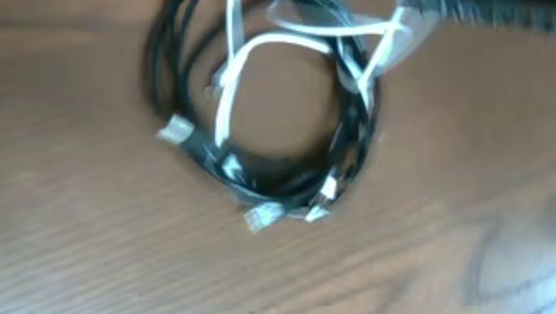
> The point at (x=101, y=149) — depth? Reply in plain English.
I'd say 0.261 m.
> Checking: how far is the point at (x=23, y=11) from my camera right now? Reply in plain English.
It's about 0.250 m away.
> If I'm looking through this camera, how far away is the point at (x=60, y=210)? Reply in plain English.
The camera is 0.248 m from the point at (x=60, y=210).
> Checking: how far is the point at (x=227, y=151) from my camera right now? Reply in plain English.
Roughly 0.292 m from the viewpoint.
